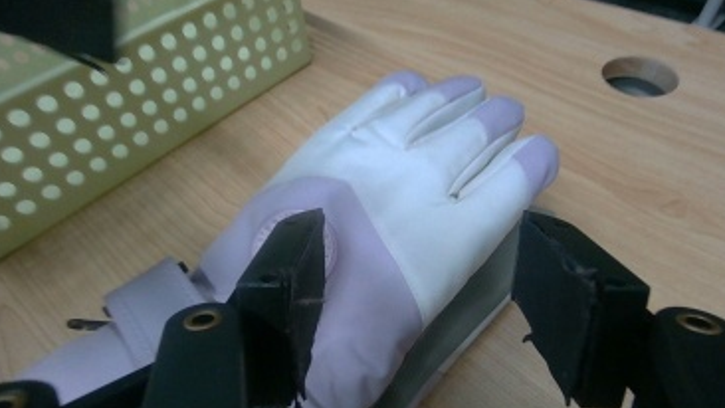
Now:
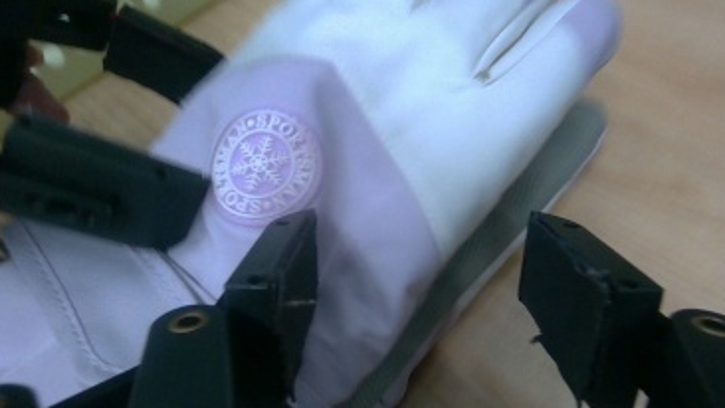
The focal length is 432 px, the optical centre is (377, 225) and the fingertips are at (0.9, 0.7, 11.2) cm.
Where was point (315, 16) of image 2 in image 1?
[338, 149]
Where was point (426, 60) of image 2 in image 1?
[415, 183]
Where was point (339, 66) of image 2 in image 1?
[354, 185]
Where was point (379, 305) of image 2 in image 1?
[376, 355]
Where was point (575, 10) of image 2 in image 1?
[525, 148]
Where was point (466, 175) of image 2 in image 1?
[441, 263]
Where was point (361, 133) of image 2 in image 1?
[367, 232]
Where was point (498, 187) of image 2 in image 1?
[465, 274]
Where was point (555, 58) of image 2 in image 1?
[507, 184]
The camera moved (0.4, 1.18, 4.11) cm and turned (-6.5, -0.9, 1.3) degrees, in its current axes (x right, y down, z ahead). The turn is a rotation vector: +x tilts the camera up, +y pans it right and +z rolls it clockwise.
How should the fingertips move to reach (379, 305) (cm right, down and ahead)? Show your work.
In image 1: (376, 355)
Lens distortion: small
Without the rotation = (376, 355) rotated by (6.5, 0.9, -1.3) degrees = (385, 303)
Disparity in x = 385 - 379 = 6 px, too small to triangulate
Depth by eye ≈ 9.0 cm
Right of the camera = (x - centre x) × depth / focal length = (379 - 377) × 9.0 / 432 = 0.0 cm
Down from the camera = (y - centre y) × depth / focal length = (305 - 225) × 9.0 / 432 = 1.7 cm
From the fingertips = (right, down, depth) - fingertips = (0.0, 1.7, 9.0) - (0.9, 0.7, 11.2) = (-0.9, 1.0, -2.2) cm
Between the fingers? yes
